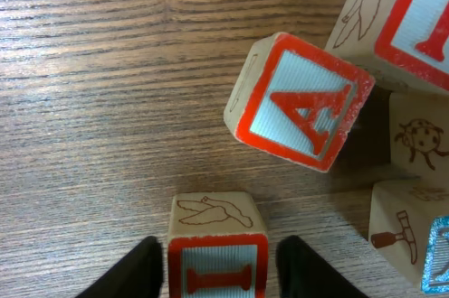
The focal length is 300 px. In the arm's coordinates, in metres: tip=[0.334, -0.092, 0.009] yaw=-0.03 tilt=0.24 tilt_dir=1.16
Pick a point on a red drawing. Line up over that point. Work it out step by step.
Red drawing: at (420, 136)
Going straight down, the gripper lands at: (222, 251)
Error right in the image ~ 0.067 m
Error up in the image ~ 0.036 m
Image right, in the arm's axes = (cos(yaw), sin(yaw)) = (cos(-0.03), sin(-0.03)) = (1.000, -0.030)
Image up, in the arm's axes = (-sin(yaw), cos(yaw)) = (0.030, 1.000)
Move = error right * image right + error up * image up = 0.067 * (1.000, -0.030) + 0.036 * (0.030, 1.000) = (0.068, 0.034) m
Goal = tip + move = (0.334, -0.092) + (0.068, 0.034) = (0.402, -0.058) m
Distance to move = sqrt(0.068**2 + 0.034**2) = 0.076 m
Already lined up (within 0.02 m)? 0.076 >= 0.02, so no
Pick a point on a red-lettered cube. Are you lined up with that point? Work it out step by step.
Red-lettered cube: at (415, 30)
Going straight down, the gripper lands at: (222, 251)
Error right in the image ~ 0.048 m
Error up in the image ~ 0.067 m
Image right, in the arm's axes = (cos(yaw), sin(yaw)) = (cos(-0.03), sin(-0.03)) = (1.000, -0.030)
Image up, in the arm's axes = (-sin(yaw), cos(yaw)) = (0.030, 1.000)
Move = error right * image right + error up * image up = 0.048 * (1.000, -0.030) + 0.067 * (0.030, 1.000) = (0.050, 0.066) m
Goal = tip + move = (0.334, -0.092) + (0.050, 0.066) = (0.384, -0.026) m
Distance to move = sqrt(0.050**2 + 0.066**2) = 0.083 m
Lined up (within 0.02 m)? 0.083 >= 0.02, so no
